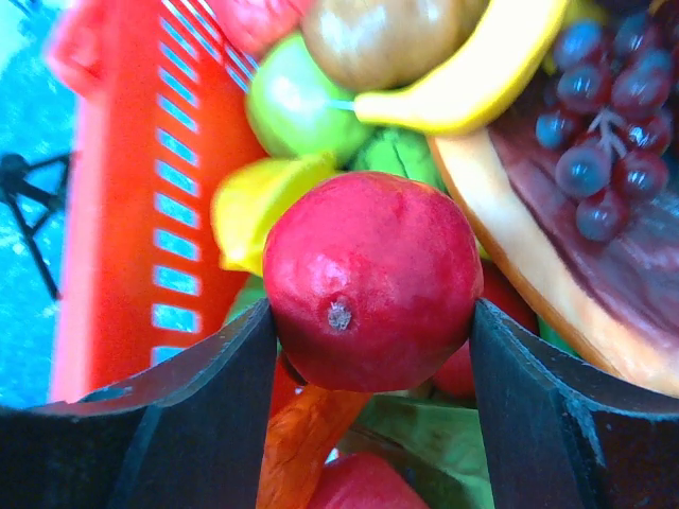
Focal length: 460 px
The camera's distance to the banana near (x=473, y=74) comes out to 0.193 m.
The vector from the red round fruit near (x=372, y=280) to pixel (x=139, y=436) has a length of 0.069 m.
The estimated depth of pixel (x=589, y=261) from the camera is 0.186 m.
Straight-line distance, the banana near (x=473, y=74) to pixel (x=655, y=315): 0.124 m.
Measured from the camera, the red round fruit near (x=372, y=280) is 0.120 m away.
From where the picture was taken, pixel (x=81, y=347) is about 0.147 m away.
